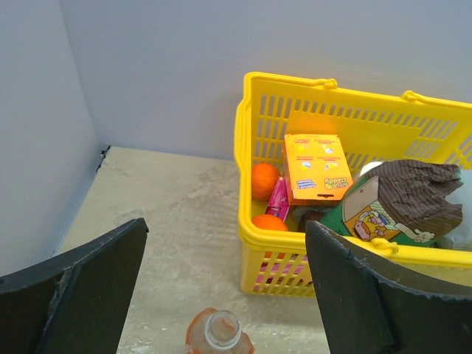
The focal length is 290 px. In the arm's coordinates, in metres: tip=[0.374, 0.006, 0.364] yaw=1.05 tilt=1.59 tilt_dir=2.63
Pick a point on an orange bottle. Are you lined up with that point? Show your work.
Orange bottle: pixel (215, 332)
Spot straight below the gripper: (211, 315)
Offset right in the picture ≈ 0.004 m
Offset up in the picture ≈ -0.014 m
Picture right, in the arm's axes = (cos(yaw), sin(yaw)) = (cos(1.05), sin(1.05)) = (0.498, 0.867)
Picture up, in the arm's axes = (-sin(yaw), cos(yaw)) = (-0.867, 0.498)
Move = offset right * picture right + offset up * picture up = 0.004 * (0.498, 0.867) + (-0.014) * (-0.867, 0.498) = (0.014, -0.004) m
Target = tip + move = (0.374, 0.006) + (0.014, -0.004) = (0.388, 0.002) m
Length of the move = sqrt(0.014^2 + (-0.004)^2) = 0.015 m
Lined up (within 0.02 m)? 0.015 < 0.02, so yes
